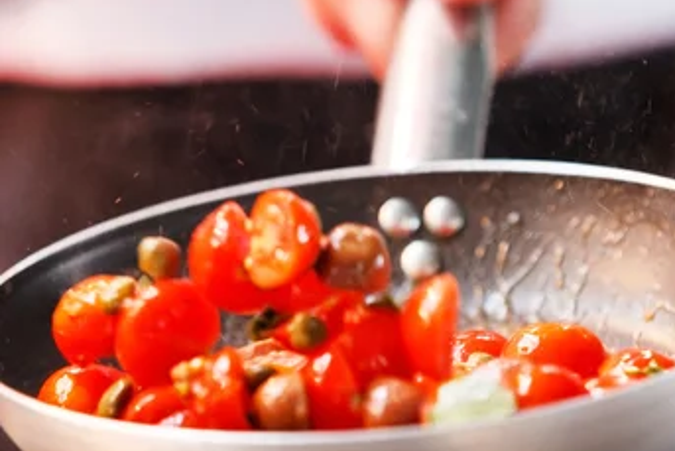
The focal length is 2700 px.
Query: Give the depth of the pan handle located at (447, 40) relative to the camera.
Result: About 37.6 inches
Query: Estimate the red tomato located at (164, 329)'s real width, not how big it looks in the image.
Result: About 1.2 inches
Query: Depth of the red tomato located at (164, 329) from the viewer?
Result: About 29.9 inches
